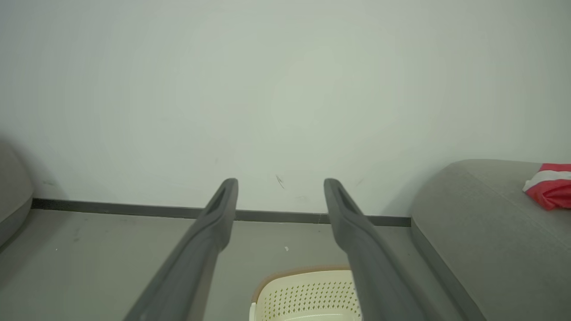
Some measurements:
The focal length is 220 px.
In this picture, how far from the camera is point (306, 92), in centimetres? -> 54 centimetres
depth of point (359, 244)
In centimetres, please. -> 7 centimetres
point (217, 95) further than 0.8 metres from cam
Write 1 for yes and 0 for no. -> 0
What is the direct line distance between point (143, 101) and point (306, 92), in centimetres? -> 41 centimetres
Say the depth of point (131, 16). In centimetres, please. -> 44 centimetres
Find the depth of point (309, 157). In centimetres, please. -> 64 centimetres
